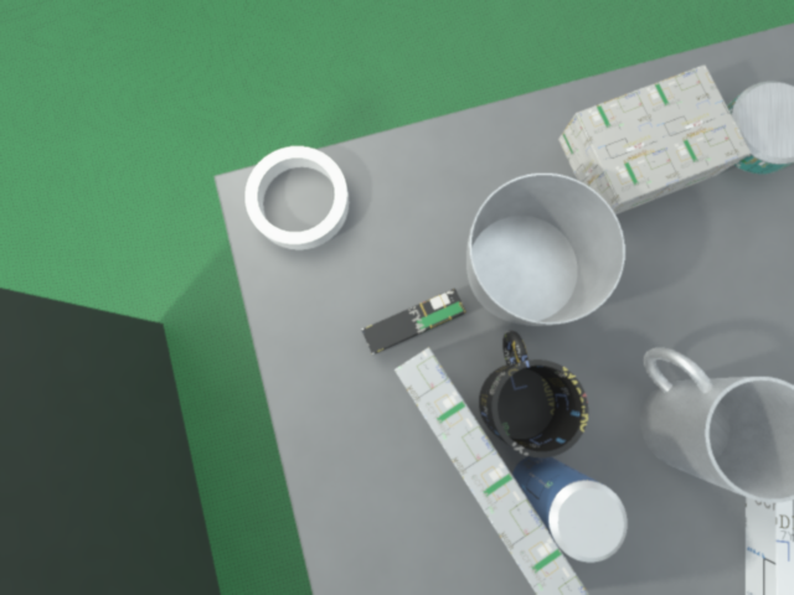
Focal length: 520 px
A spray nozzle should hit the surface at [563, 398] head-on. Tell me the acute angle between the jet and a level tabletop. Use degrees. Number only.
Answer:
1
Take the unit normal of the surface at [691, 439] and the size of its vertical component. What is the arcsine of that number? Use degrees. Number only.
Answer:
2
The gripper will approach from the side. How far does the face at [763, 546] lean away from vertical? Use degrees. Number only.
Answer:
0
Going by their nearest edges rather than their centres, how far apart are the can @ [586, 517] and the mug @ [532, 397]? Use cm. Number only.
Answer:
1
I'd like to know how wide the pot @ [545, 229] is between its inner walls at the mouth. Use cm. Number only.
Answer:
12
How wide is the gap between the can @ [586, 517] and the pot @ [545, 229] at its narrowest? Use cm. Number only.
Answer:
11
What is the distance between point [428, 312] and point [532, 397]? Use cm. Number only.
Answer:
13
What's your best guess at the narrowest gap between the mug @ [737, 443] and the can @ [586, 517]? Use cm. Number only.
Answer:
8
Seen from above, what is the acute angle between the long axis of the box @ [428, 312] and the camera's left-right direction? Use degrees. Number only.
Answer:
24
